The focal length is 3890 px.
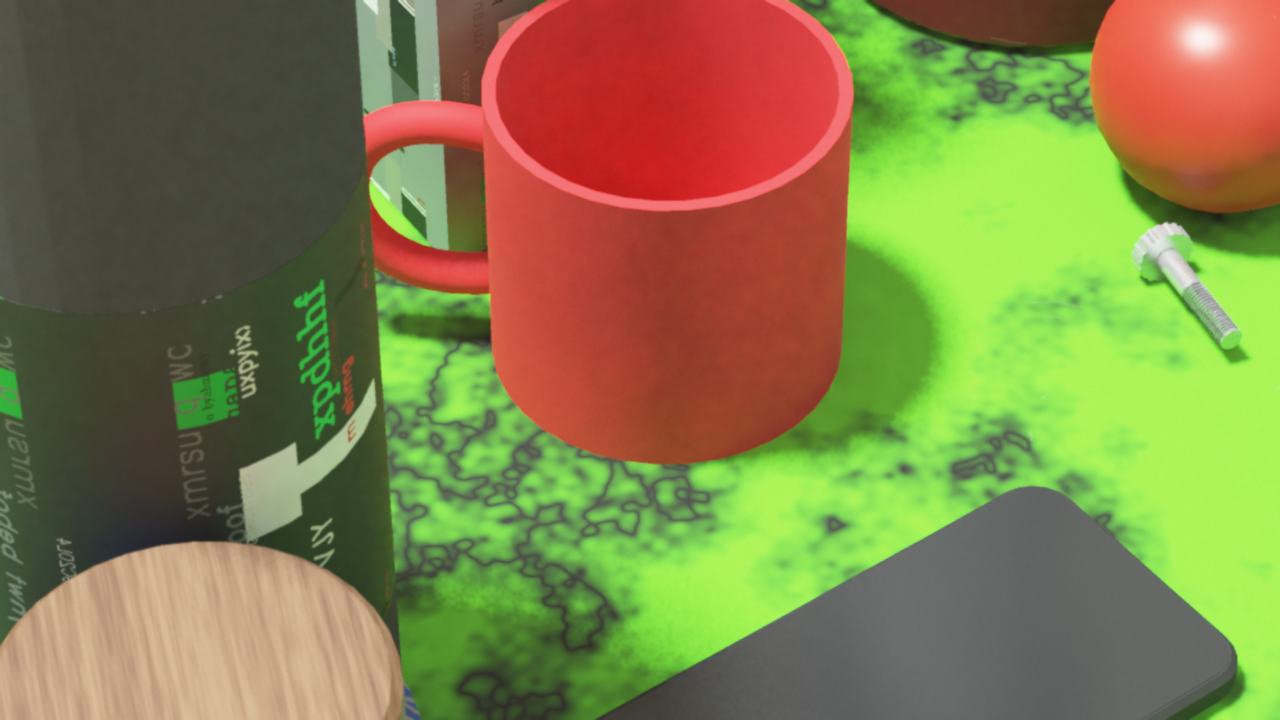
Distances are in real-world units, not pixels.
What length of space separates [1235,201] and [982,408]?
0.083 meters

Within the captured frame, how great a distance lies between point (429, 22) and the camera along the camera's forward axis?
0.879 metres

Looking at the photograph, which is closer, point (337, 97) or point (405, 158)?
point (337, 97)

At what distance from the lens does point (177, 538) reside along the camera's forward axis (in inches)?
28.68

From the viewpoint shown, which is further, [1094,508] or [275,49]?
[1094,508]

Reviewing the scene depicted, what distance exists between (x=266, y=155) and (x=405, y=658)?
0.617ft

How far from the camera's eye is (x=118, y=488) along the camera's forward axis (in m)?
0.718

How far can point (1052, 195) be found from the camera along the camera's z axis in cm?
94.5

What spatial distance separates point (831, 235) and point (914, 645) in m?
0.096

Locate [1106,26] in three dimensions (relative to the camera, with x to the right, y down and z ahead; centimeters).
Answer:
(11.1, -7.9, 92.3)

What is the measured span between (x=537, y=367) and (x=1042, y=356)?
0.120 metres

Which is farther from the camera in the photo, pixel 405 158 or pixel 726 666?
pixel 405 158

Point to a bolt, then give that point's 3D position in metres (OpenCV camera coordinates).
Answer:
(1171, 264), at (0.125, -0.022, 0.912)

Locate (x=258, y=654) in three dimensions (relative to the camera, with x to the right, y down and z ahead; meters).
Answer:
(-0.068, 0.053, 0.698)

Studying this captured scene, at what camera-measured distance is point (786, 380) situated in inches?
34.43

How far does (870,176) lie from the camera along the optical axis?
3.118ft

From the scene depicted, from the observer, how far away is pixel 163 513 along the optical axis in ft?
2.374

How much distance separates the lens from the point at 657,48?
0.896 m
